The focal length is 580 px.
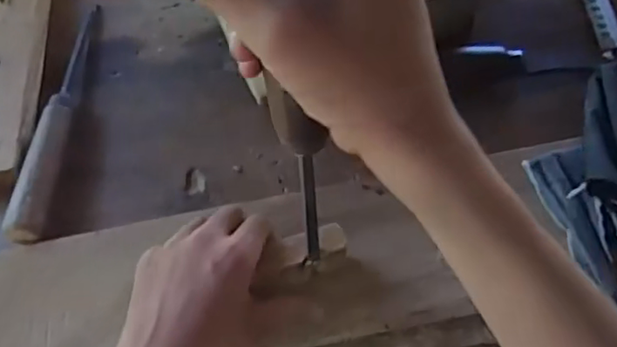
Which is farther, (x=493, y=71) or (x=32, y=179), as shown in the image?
(x=493, y=71)

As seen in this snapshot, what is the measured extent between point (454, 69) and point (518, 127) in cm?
7.0

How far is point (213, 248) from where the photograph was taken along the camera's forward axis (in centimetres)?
32.2

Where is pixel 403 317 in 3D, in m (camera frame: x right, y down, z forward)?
(0.059, 0.090, 0.375)

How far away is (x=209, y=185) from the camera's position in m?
0.44

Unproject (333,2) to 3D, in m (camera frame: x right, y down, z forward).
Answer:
(0.007, -0.051, 0.170)

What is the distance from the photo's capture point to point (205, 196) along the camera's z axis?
432mm

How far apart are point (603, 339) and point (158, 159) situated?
32.8 cm

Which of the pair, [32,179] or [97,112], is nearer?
[32,179]

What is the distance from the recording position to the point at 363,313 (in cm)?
37.1

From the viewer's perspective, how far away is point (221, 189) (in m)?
0.43

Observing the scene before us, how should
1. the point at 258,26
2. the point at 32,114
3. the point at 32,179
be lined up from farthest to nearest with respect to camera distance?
the point at 32,114
the point at 32,179
the point at 258,26

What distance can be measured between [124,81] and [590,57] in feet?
1.25

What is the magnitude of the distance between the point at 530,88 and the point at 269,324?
0.27m

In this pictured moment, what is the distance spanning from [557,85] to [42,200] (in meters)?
0.40

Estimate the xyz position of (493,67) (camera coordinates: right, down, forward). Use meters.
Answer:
(0.147, -0.085, 0.465)

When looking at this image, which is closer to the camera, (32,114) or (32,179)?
(32,179)

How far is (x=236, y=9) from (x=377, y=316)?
25.7cm

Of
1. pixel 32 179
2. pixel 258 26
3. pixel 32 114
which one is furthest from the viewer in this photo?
pixel 32 114

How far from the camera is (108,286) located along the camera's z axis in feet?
1.24

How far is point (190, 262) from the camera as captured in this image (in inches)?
12.63

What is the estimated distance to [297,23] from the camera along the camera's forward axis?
0.17 meters

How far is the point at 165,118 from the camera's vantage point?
46.4 centimetres
